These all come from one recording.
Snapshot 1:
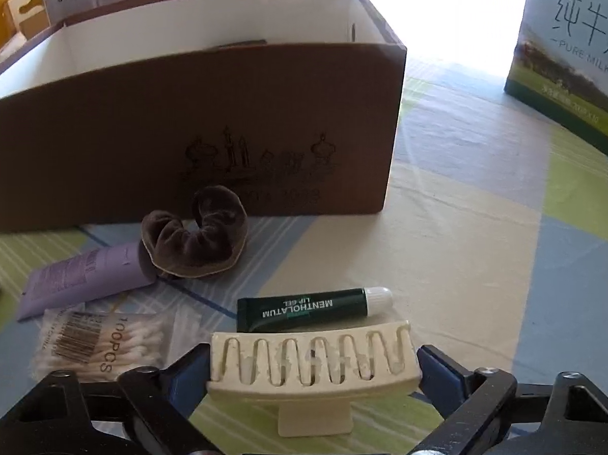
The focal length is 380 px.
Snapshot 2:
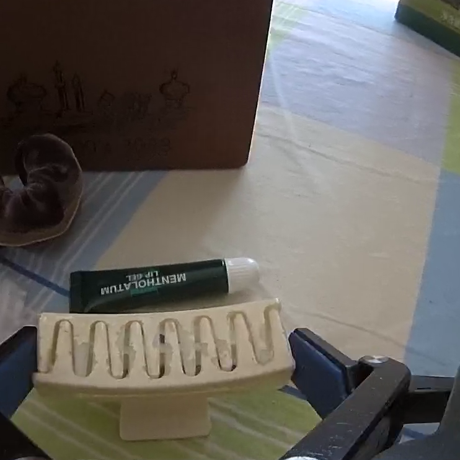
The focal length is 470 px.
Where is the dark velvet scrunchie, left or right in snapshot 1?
left
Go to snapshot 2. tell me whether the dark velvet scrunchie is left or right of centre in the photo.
left
